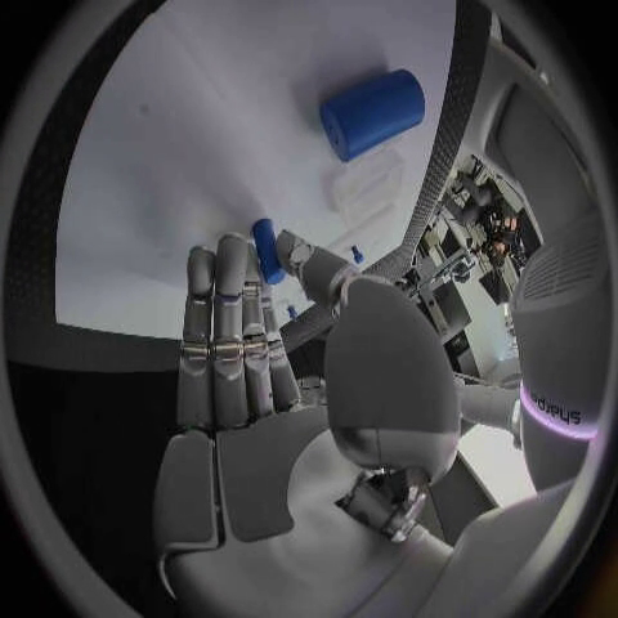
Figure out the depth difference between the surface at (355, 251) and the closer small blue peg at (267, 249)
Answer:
Taking the small blue peg at (267, 249) as the reference, the surface at (355, 251) is farther away by 113 millimeters.
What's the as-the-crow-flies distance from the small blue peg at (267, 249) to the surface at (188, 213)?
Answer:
The real-world distance between the small blue peg at (267, 249) and the surface at (188, 213) is approximately 56 millimeters.
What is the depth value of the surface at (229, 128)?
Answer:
The surface at (229, 128) appears at a camera distance of 66 millimeters.
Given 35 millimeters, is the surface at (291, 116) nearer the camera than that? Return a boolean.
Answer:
False
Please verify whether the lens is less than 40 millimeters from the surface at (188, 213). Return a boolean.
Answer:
False
